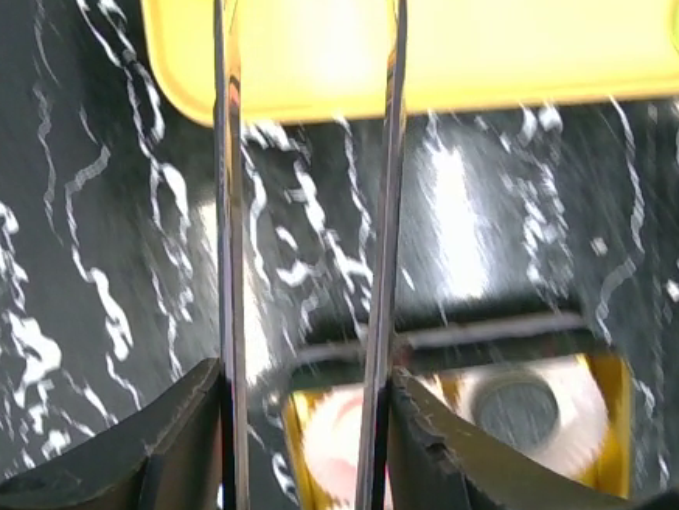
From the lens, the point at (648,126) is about 31.4 cm away.
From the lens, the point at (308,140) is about 31.8 cm away.
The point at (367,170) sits 32.1 cm from the camera.
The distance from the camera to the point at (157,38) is 29.8 cm.
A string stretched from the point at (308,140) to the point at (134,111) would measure 9.2 cm.
